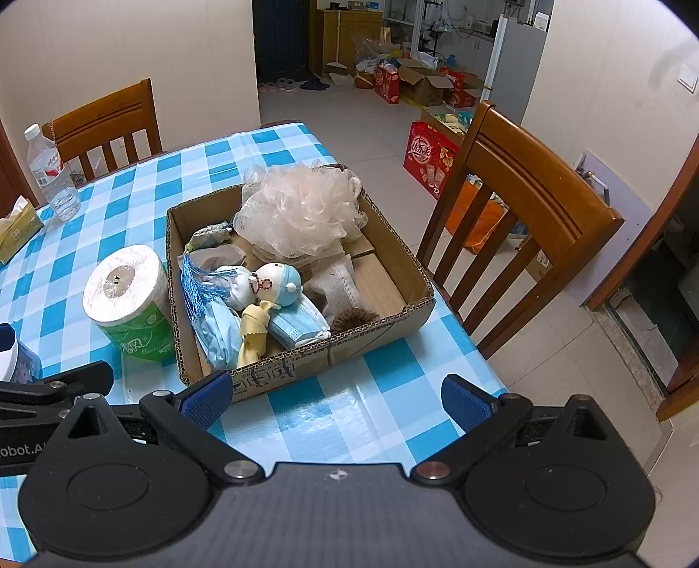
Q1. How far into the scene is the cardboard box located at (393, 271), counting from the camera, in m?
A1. 0.381m.

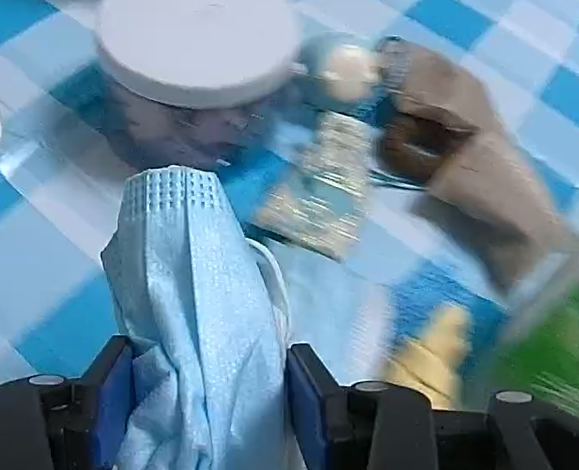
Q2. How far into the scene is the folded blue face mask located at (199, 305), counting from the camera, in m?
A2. 0.137m.

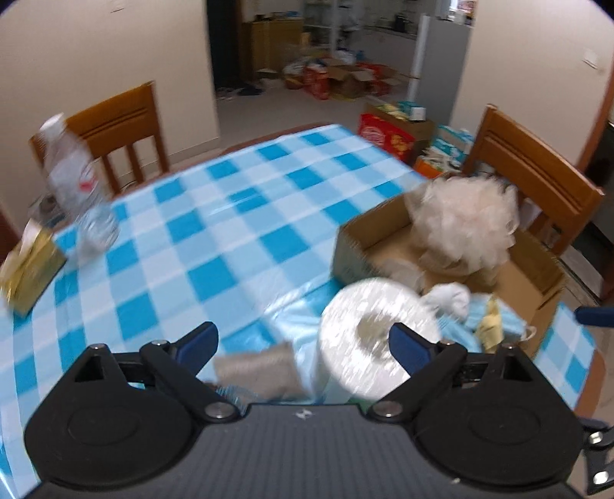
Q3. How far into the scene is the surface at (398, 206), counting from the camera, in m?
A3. 0.344m.

